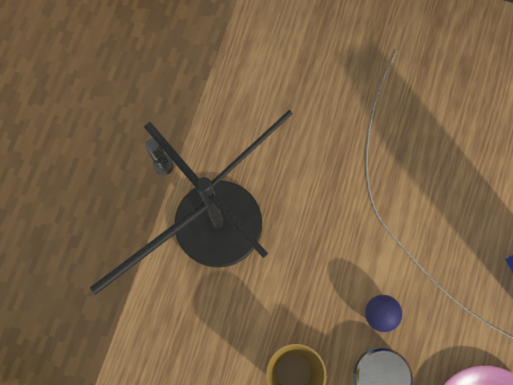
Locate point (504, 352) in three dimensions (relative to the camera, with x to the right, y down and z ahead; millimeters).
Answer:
(386, 249, 940)

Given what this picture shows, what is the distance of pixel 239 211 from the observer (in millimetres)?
983

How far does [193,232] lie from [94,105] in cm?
108.7

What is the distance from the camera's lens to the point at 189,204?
3.234 feet

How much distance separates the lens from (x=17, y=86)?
1.939 metres

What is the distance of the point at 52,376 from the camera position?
1.725 metres

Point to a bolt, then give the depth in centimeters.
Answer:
(159,158), 87.9 centimeters

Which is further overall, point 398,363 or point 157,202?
point 157,202

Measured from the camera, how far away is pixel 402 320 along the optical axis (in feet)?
3.126

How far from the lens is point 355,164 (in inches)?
39.93

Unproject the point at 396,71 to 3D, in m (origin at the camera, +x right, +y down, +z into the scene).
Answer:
(0.244, -0.210, 1.054)

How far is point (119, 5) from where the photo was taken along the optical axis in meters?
2.006

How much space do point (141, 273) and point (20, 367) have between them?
3.203ft

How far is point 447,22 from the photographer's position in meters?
1.075

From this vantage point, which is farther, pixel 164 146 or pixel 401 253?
pixel 401 253

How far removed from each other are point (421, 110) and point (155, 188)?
3.339ft

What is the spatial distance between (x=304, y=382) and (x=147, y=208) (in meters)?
1.028

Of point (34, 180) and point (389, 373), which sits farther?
point (34, 180)
